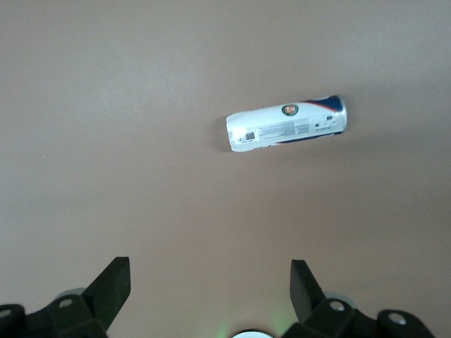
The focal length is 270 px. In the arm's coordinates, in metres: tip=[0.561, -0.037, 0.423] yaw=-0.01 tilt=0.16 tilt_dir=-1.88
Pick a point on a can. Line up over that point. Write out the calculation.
Can: at (290, 122)
Going straight down, the gripper lands at: (232, 153)
Offset right in the image ≈ 0.107 m
Offset up in the image ≈ 0.067 m
Image right, in the arm's axes = (cos(yaw), sin(yaw)) = (cos(-0.01), sin(-0.01)) = (1.000, -0.010)
Image up, in the arm's axes = (-sin(yaw), cos(yaw)) = (0.010, 1.000)
Move = offset right * image right + offset up * image up = 0.107 * (1.000, -0.010) + 0.067 * (0.010, 1.000) = (0.108, 0.066) m
New position = tip + move = (0.561, -0.037) + (0.108, 0.066) = (0.669, 0.029) m
Length of the move = sqrt(0.108^2 + 0.066^2) = 0.127 m
Lined up before moving (within 0.02 m)? 0.127 >= 0.02, so no
